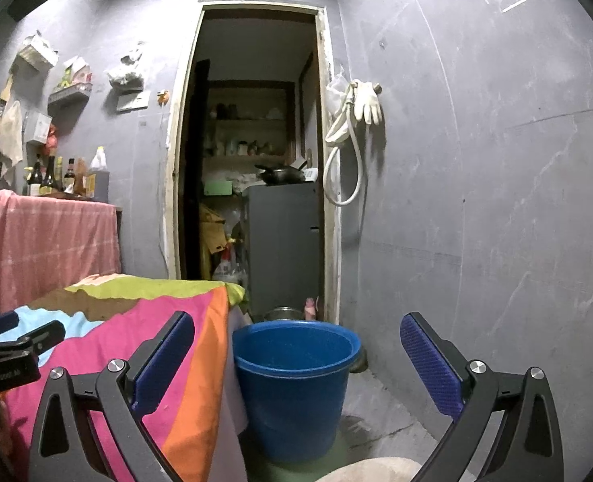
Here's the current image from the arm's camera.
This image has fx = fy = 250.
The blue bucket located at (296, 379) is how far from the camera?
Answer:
Estimated at 33 cm.
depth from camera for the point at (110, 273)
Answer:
Roughly 72 cm.
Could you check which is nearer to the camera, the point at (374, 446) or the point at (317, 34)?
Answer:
I'd say the point at (374, 446).
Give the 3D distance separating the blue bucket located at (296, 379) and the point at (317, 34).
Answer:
Somewhere around 152 cm.
